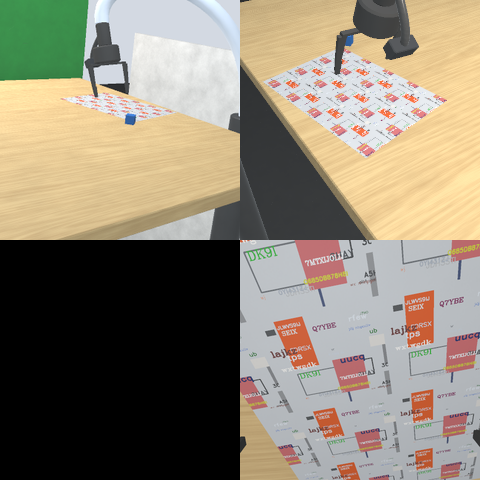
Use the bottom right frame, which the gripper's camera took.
> Based on this wrist cam shot, is the sheet of paper at <386, 345> left of where the TCP is now?
(1) No
(2) Yes
(1) No
> How much do I need to move up or down, in my own frame, to center the gripper on the sheet of paper at <386, 345>?
(1) up 1.5 in
(2) down 1.5 in
(1) up 1.5 in
> Along the gripper's pointing direction, would the sheet of paper at <386, 345> lie beyond a 1.5 in advance?
(1) No
(2) Yes
(1) No
